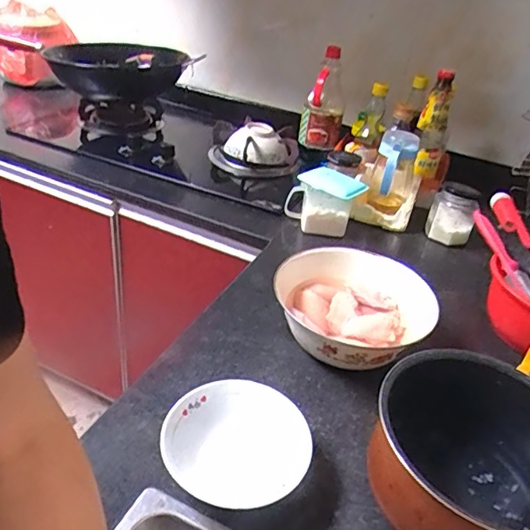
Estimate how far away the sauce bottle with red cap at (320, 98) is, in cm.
119.4
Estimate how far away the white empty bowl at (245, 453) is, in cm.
52.7
